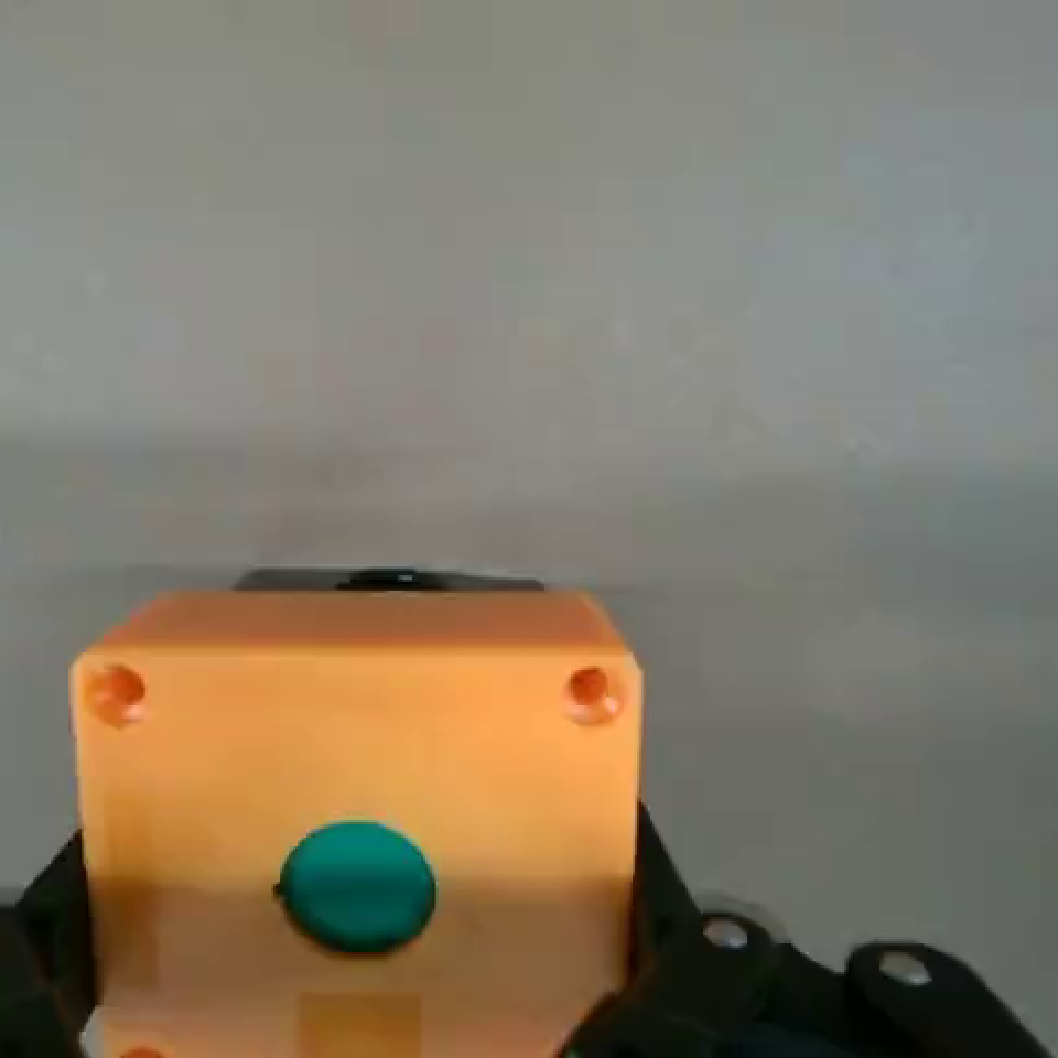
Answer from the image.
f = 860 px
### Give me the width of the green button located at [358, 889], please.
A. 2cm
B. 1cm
A.

